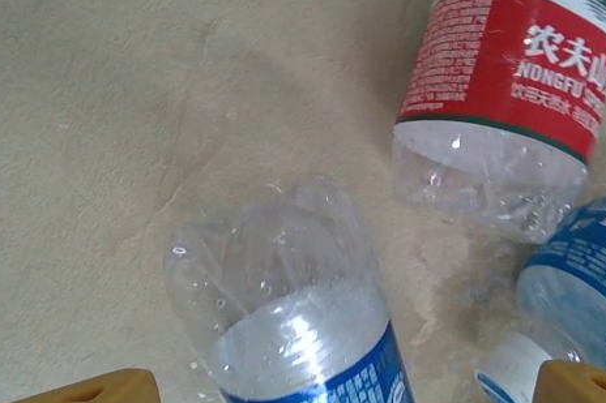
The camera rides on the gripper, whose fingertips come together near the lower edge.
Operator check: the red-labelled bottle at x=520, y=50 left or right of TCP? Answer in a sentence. The red-labelled bottle at x=520, y=50 is positioned to the gripper's right.
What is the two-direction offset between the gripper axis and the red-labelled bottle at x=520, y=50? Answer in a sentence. The in-plane displacement from the gripper axis to the red-labelled bottle at x=520, y=50 amounts to 48 mm right and 49 mm up.
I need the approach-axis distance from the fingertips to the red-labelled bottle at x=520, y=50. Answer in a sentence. Depth-wise, along the approach, the red-labelled bottle at x=520, y=50 lies in front of the fingers by 73 mm.
